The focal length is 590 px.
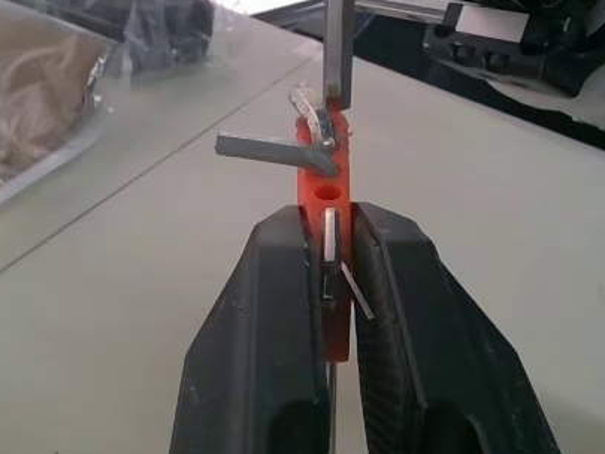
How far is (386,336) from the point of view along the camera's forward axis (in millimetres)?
70

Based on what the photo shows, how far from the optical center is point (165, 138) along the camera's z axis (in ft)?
1.50

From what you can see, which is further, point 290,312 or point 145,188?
point 145,188

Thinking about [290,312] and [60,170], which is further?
[60,170]

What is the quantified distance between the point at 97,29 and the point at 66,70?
93 mm

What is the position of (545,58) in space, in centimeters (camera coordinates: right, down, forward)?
(5.4, -3.8, 13.1)

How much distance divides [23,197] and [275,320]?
34.2cm

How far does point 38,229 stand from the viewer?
0.34 m

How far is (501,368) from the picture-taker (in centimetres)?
6.6

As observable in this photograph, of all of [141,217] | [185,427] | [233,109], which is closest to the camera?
[185,427]

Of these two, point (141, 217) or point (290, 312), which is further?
point (141, 217)

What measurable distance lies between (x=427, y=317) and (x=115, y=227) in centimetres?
32.2

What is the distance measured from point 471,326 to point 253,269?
0.03 metres

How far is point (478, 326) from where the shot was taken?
7.0cm

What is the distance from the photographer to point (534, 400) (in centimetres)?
6.5

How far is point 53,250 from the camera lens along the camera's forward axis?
333 mm

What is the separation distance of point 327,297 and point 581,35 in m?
0.10

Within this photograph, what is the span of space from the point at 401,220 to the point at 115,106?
0.40 metres

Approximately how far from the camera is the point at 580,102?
0.17 m

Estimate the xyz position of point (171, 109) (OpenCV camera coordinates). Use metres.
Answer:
(-0.113, -0.101, 0.496)

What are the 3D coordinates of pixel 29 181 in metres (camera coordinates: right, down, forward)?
(-0.165, -0.027, 0.346)

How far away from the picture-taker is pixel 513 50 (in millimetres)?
133

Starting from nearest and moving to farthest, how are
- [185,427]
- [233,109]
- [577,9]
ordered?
[185,427], [577,9], [233,109]
